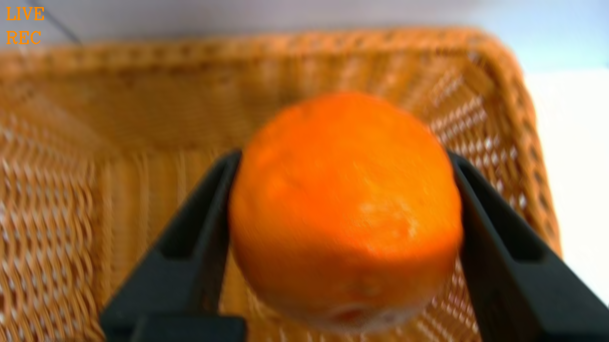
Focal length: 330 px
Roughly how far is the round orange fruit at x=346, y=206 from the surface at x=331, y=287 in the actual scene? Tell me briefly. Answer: 1.9 centimeters
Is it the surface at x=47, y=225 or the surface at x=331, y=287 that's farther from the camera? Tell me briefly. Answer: Probably the surface at x=47, y=225.
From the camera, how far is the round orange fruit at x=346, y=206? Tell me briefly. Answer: 7.2 centimeters or so.
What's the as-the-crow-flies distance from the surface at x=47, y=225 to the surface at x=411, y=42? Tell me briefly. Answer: Around 22.6 centimeters, point to point.
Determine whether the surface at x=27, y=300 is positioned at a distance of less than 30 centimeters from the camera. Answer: yes
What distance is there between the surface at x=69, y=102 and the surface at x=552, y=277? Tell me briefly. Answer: Estimated: 21.8 centimeters.
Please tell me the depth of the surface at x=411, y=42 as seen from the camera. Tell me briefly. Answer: Maybe 17.0 centimeters.
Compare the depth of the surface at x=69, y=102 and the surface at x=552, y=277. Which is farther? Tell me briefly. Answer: I think the surface at x=69, y=102.
